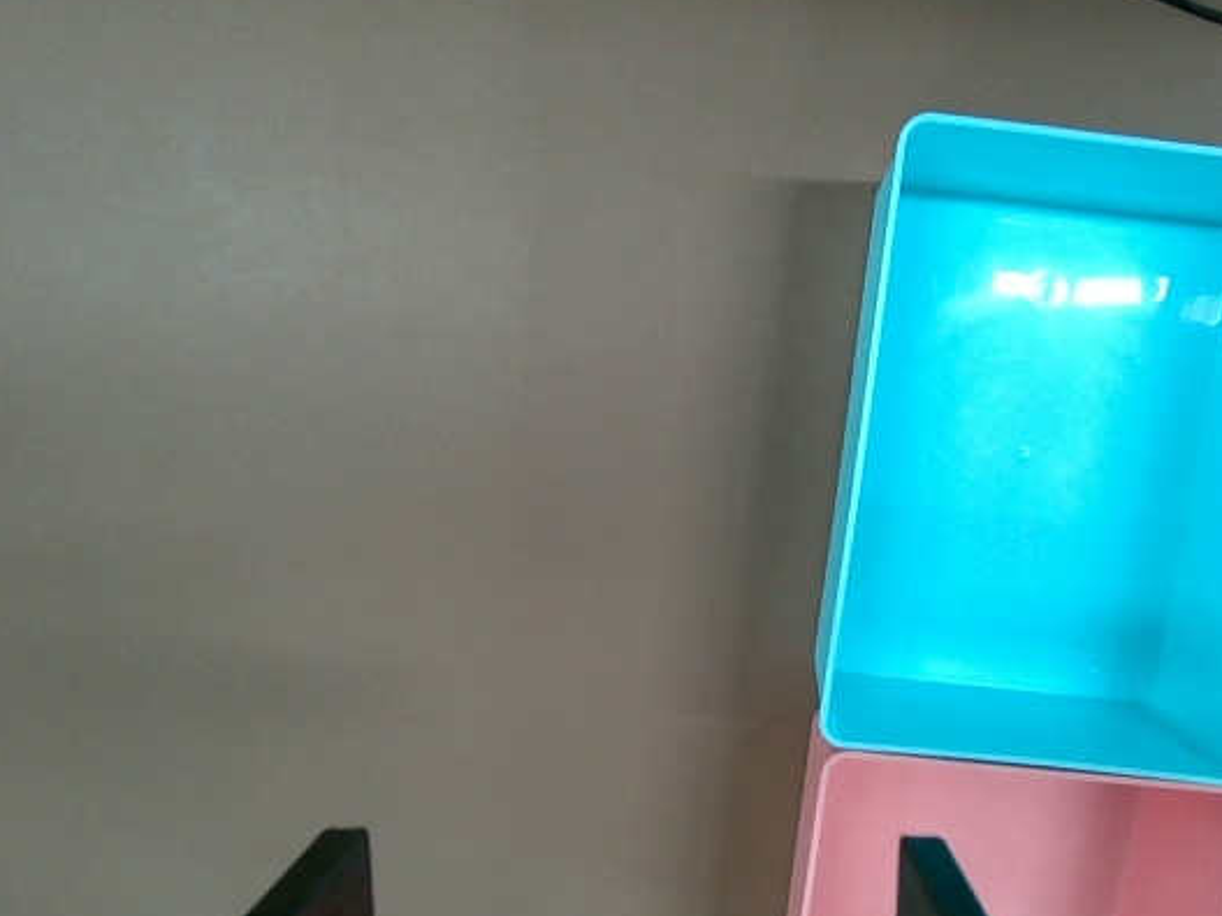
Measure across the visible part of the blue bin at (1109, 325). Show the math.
Physical size ~ 32.4 cm
Opposite edges: (1056, 763), (1139, 140)
Size in the image = sqrt((1139 - 1056)**2 + (763 - 140)**2) = 629 px
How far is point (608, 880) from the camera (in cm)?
59.8
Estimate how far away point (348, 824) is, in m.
0.590
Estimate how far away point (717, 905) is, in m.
0.602
